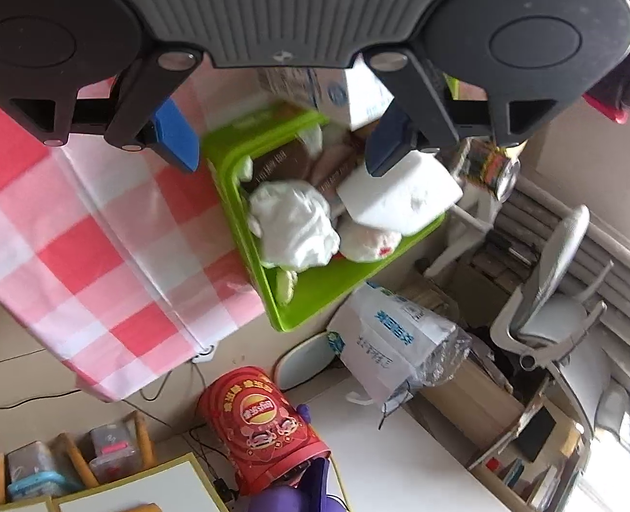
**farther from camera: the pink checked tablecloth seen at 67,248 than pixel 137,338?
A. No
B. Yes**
A. No

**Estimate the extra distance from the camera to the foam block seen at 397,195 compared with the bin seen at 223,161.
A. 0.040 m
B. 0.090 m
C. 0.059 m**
A. 0.040 m

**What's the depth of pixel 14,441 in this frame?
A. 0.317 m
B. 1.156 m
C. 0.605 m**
C. 0.605 m

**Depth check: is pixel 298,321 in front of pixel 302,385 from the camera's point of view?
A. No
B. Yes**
B. Yes

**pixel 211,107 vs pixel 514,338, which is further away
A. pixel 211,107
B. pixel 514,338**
B. pixel 514,338

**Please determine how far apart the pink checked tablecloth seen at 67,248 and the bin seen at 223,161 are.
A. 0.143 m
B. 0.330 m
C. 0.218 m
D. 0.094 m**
A. 0.143 m

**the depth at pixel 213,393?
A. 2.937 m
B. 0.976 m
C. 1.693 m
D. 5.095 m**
B. 0.976 m

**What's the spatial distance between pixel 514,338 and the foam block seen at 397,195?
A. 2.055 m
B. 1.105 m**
B. 1.105 m

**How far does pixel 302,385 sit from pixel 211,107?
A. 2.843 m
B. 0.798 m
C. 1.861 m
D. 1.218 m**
D. 1.218 m

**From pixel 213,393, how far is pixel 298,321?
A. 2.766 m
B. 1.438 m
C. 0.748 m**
C. 0.748 m

